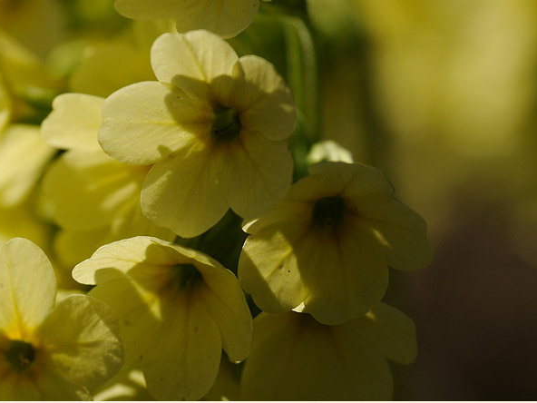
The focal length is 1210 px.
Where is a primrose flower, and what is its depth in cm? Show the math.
Pixel: (203, 132)
Endpoints: (174, 34), (223, 215)
Span in pixels = sqrt((223 - 174)^2 + (215 - 34)^2) = 188 px
Actual span ≈ 1.8 cm
Depth = focal length * actual span / span in pixels = 1210 * 1.8 / 188 = 11.6 cm
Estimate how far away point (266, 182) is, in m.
0.117
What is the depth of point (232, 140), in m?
0.121
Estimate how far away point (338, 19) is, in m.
0.181
